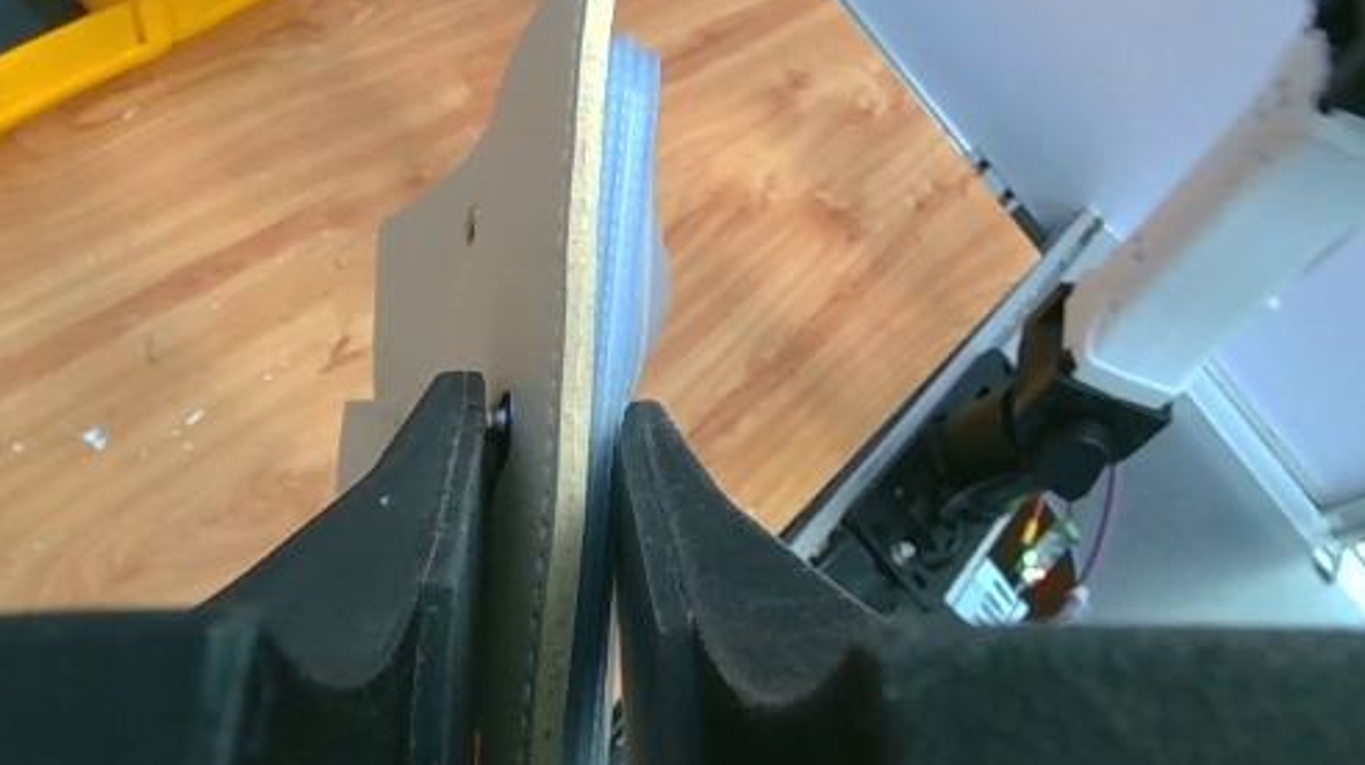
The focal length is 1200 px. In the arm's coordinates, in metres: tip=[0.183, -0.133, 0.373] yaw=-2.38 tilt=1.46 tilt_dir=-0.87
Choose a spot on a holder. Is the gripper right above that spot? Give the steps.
Holder: pixel (584, 223)
Where the gripper would land: (564, 407)
Error right in the picture ~ -0.013 m
Error up in the picture ~ 0.005 m
Picture right, in the arm's axes = (cos(yaw), sin(yaw)) = (cos(-2.38), sin(-2.38)) = (-0.724, -0.690)
Picture up, in the arm's axes = (-sin(yaw), cos(yaw)) = (0.690, -0.724)
Move = error right * picture right + error up * picture up = -0.013 * (-0.724, -0.690) + 0.005 * (0.690, -0.724) = (0.013, 0.005) m
Target = tip + move = (0.183, -0.133) + (0.013, 0.005) = (0.196, -0.128) m
Length of the move = sqrt(0.013**2 + 0.005**2) = 0.014 m
Lined up (within 0.02 m)? 0.014 < 0.02, so yes
